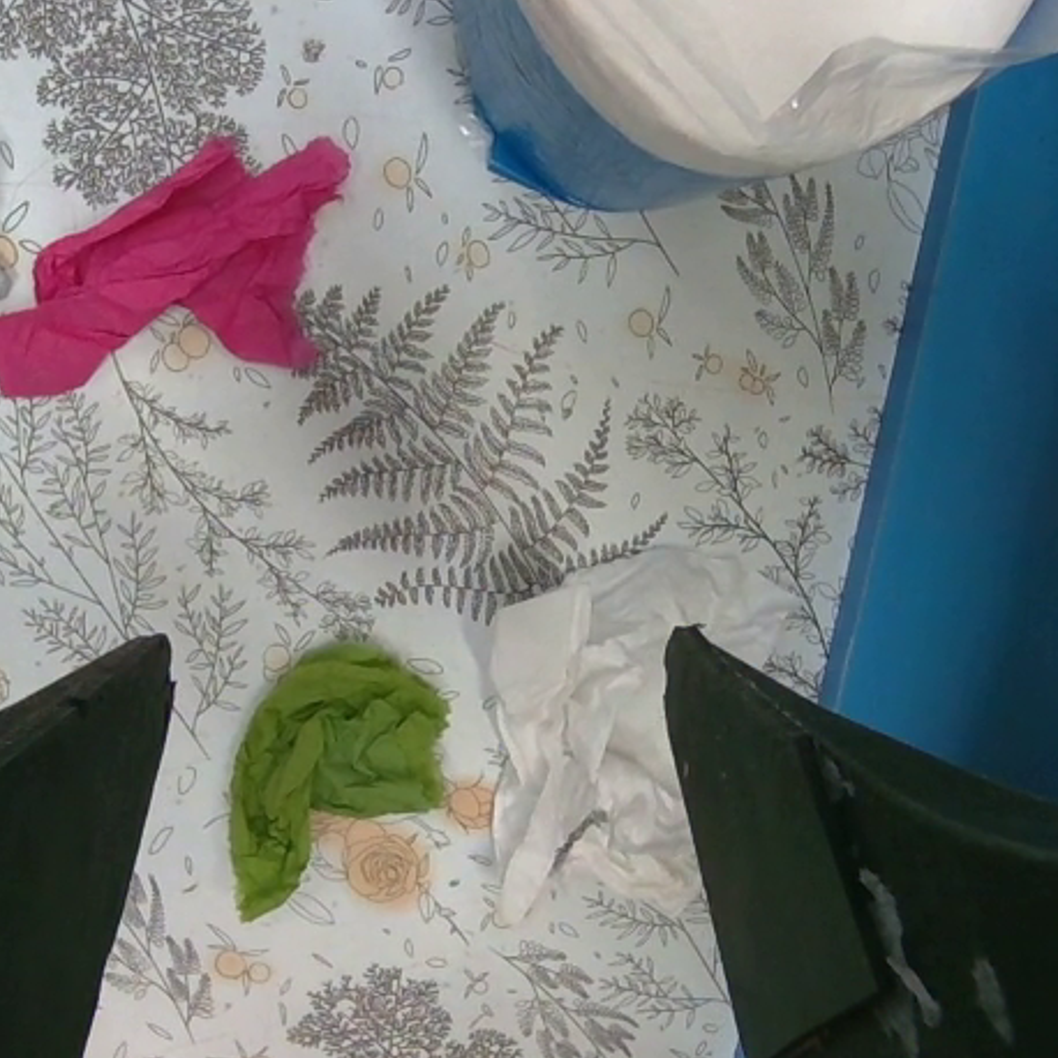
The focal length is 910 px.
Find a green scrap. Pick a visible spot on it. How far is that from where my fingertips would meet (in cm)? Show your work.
Where the fingertips would meet: at (417, 656), depth ~ 14.9 cm
Green scrap: at (345, 735), depth ~ 29.6 cm
Forward = object depth - fingertip depth = 29.6 - 14.9 = 14.7 cm
Right of the fingertips ~ -2.5 cm
Down from the fingertips ~ 4.5 cm
Distance = sqrt(forward**2 + right**2 + down**2) = sqrt(14.7**2 + (-2.5)**2 + 4.5**2) = 15.6 cm
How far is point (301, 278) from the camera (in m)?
0.273
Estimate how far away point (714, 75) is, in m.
0.173
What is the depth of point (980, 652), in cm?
31.1
